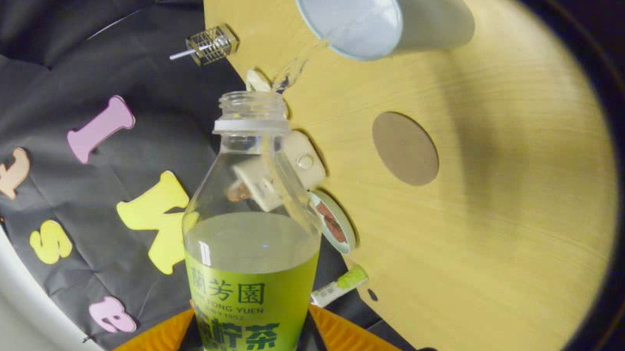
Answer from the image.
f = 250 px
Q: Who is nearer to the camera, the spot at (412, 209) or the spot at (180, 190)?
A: The spot at (412, 209)
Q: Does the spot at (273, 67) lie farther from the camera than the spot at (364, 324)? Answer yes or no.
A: No
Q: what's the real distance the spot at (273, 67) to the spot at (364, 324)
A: 1140 mm
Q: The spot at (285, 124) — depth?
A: 105 mm
